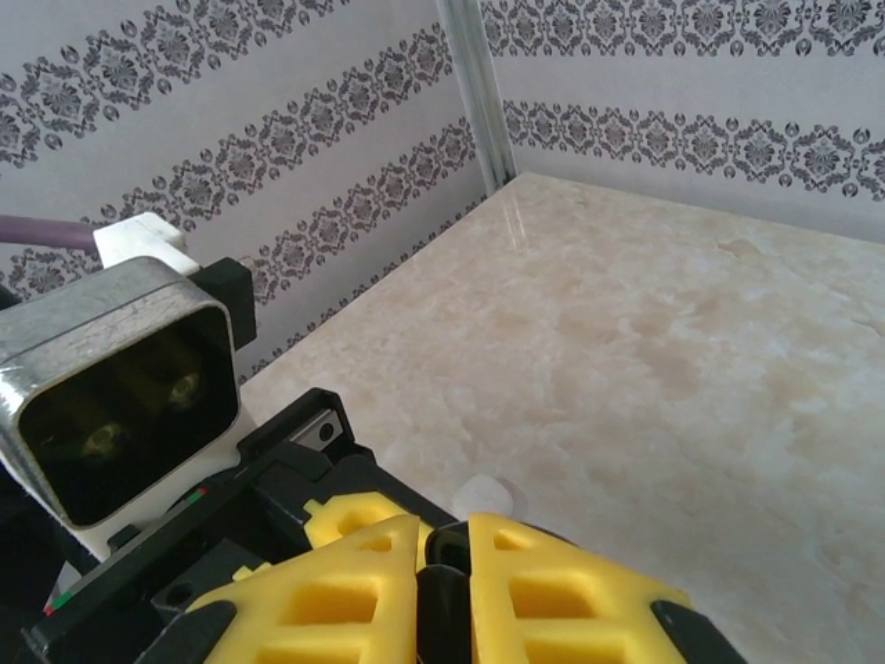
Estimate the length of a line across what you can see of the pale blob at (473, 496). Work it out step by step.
Real size ≈ 4.8 cm
Opposite edges: (452, 498), (511, 494)
Size in pixels = √((511 - 452)² + (498 - 494)²) = 59 px
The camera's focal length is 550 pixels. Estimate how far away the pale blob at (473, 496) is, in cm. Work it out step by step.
Depth = focal length × real size / size in pixels = 550 × 4.8 / 59 = 44.7 cm
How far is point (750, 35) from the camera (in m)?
0.515
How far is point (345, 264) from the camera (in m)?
0.784
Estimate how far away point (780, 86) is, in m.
0.522
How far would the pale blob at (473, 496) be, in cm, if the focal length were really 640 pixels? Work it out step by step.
Depth = focal length × real size / size in pixels = 640 × 4.8 / 59 = 52.1 cm
